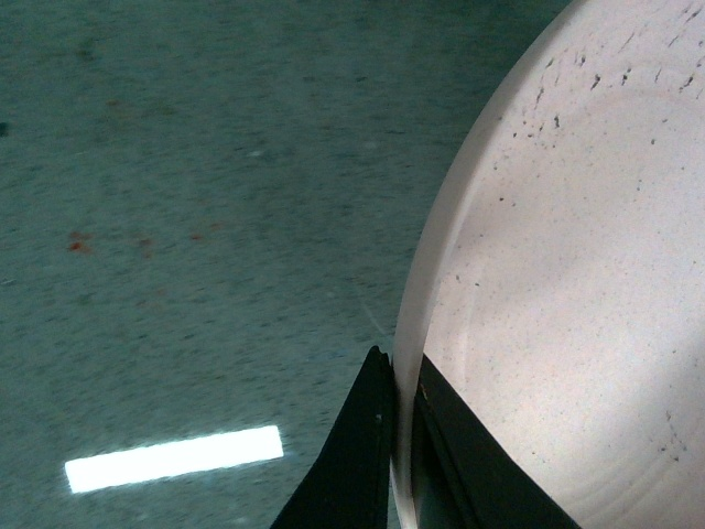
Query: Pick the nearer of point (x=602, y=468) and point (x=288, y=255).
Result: Point (x=602, y=468).
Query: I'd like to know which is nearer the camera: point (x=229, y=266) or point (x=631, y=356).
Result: Point (x=631, y=356).
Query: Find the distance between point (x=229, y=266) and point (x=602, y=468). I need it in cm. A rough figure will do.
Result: Around 20 centimeters.
